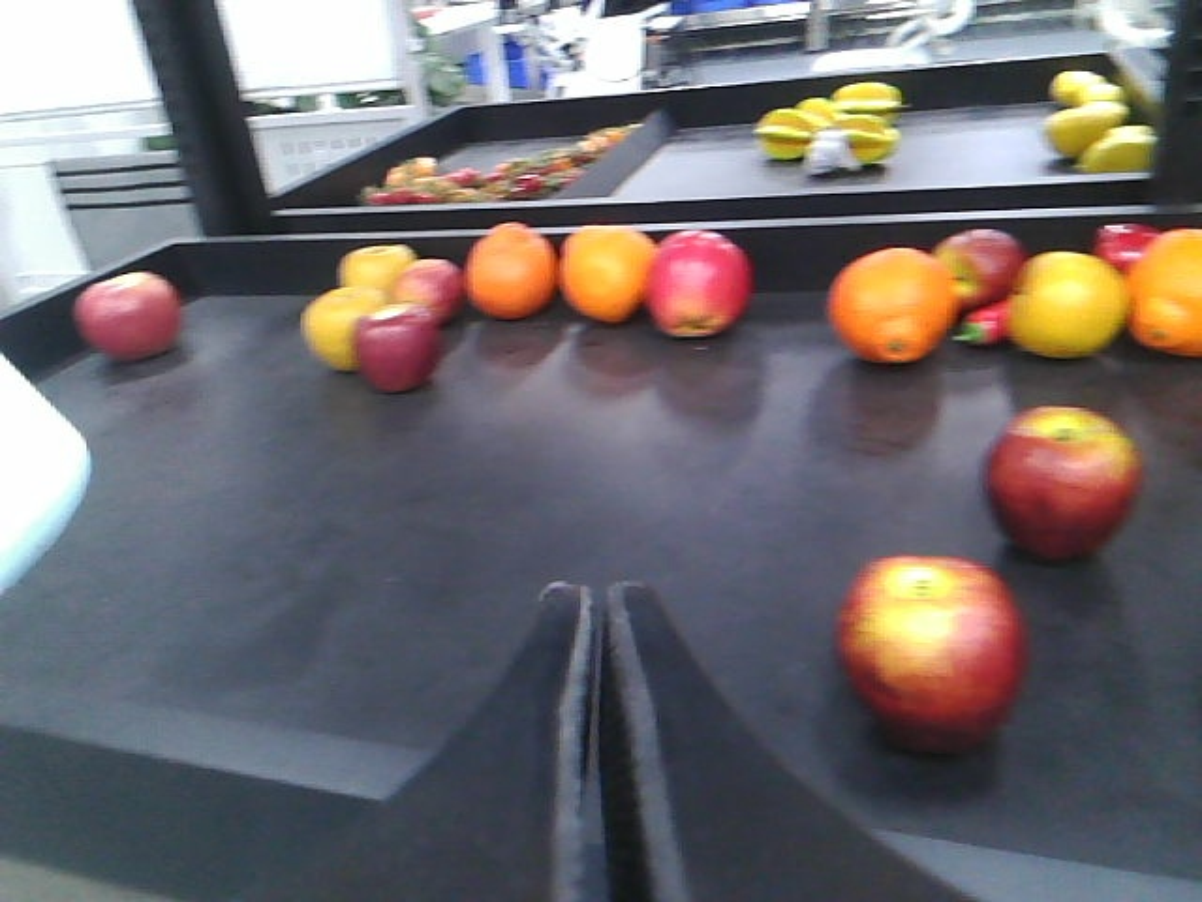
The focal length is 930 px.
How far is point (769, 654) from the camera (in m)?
0.483
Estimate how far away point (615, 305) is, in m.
0.902
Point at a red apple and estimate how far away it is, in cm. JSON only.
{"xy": [932, 634], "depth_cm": 37.9}
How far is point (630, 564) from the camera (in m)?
0.568
